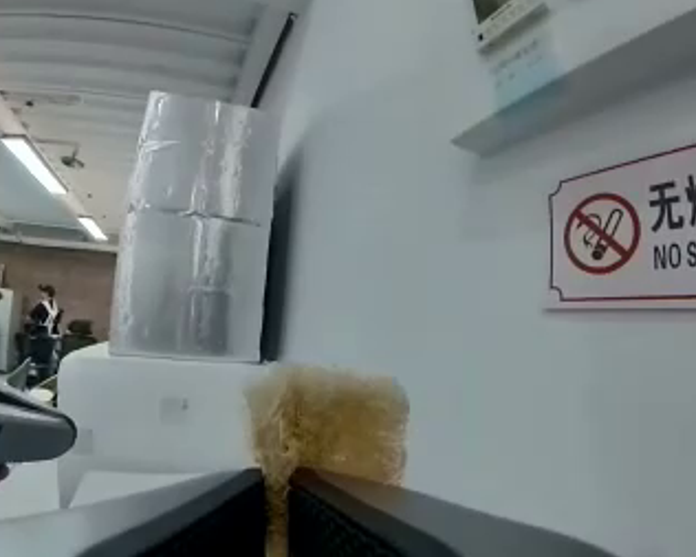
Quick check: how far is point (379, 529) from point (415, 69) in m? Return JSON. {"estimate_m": 0.583}
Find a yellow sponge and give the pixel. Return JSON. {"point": [327, 412]}
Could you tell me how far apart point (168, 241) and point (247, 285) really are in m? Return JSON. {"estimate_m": 0.218}
